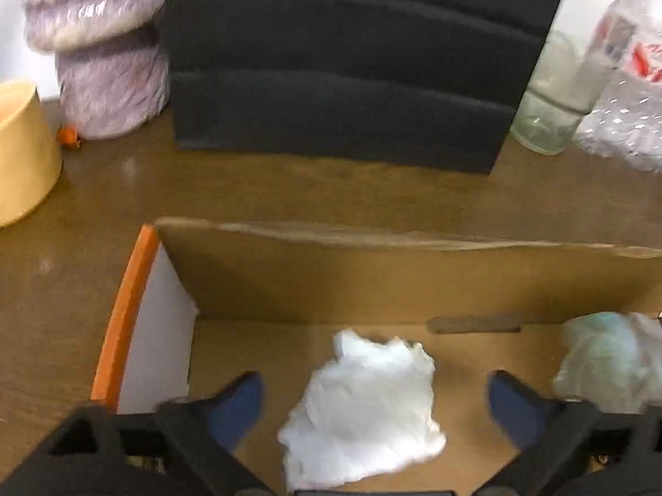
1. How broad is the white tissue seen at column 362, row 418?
The white tissue seen at column 362, row 418: about 6.3cm.
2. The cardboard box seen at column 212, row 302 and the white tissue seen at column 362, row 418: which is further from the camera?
The cardboard box is deeper.
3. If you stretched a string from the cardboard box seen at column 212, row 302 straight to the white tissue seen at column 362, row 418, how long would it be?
Roughly 9.4cm in a straight line.
